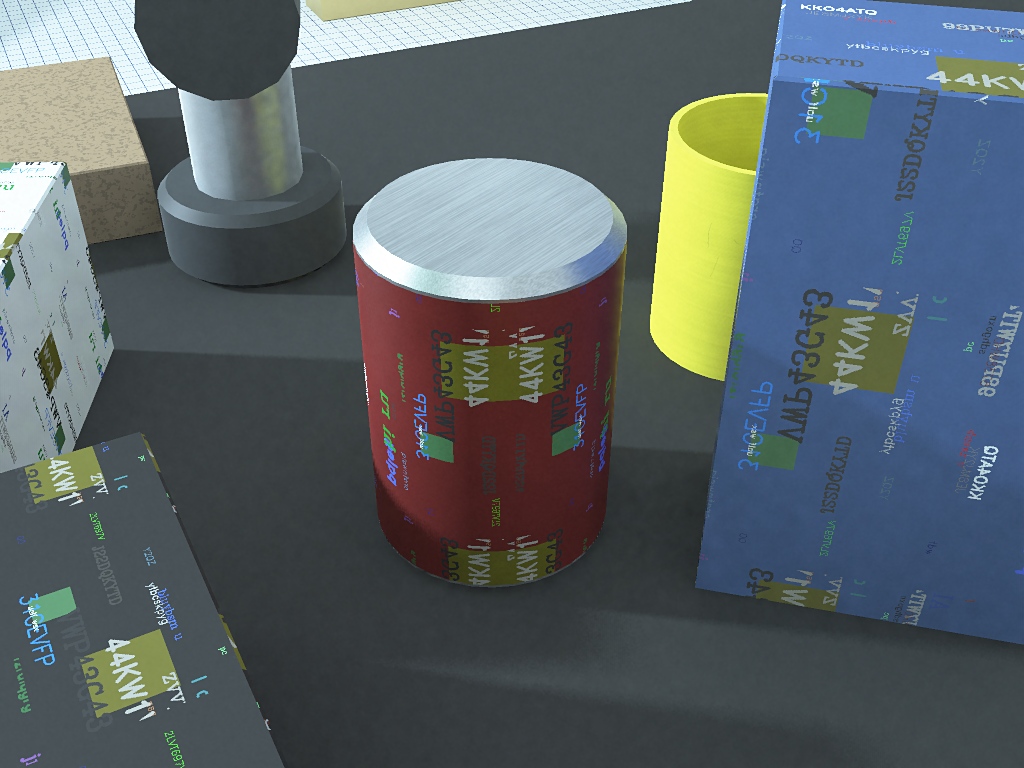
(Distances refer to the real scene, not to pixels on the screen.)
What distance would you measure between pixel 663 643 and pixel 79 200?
1.066 ft

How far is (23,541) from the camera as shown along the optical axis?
9.52 inches

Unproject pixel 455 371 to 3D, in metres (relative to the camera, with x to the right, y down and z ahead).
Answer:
(-0.014, -0.003, 0.285)

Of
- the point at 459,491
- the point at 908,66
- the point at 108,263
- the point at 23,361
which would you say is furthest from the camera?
the point at 108,263

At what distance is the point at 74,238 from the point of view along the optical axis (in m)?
0.394

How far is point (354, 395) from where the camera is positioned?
413 millimetres

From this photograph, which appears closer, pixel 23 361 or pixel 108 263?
pixel 23 361

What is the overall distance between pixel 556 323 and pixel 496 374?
20 mm

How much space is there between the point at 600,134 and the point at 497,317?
0.347 m

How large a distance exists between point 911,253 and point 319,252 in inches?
11.03

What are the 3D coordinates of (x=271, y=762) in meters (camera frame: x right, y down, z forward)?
(-0.043, 0.068, 0.199)

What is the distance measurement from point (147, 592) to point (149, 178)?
0.307 meters

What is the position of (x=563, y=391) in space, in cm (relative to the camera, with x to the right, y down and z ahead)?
(1.4, 0.2, 29.5)

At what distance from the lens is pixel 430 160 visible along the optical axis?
57.1cm

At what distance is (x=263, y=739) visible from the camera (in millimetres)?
202

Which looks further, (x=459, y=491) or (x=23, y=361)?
(x=23, y=361)

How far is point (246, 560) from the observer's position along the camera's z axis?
0.346m

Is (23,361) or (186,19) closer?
(23,361)

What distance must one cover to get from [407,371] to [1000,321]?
0.146 metres

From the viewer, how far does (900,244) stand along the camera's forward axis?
25.6 centimetres

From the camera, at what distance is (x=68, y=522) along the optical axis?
0.809ft

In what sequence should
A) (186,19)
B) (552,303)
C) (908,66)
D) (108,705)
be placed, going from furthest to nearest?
(186,19), (552,303), (908,66), (108,705)

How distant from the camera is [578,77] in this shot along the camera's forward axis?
660mm
